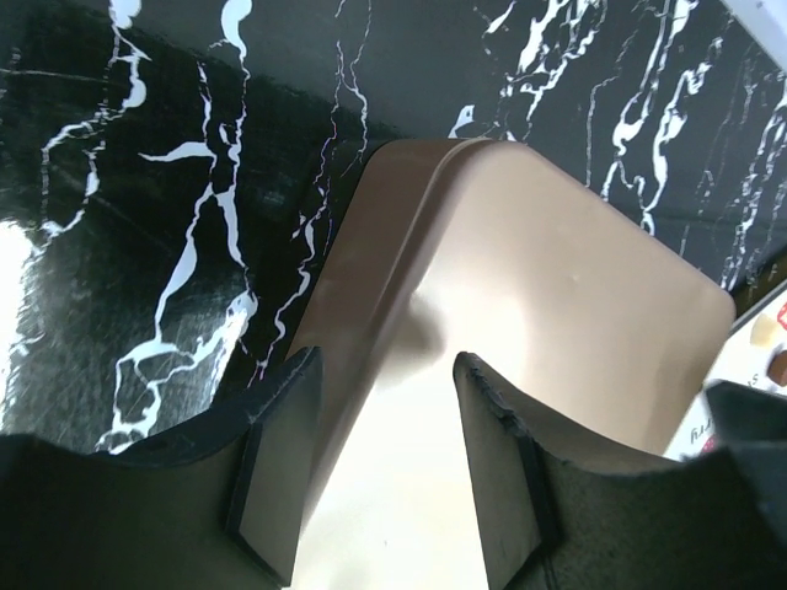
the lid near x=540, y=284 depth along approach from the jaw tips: 3 centimetres
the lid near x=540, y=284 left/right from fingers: Right: 5 centimetres
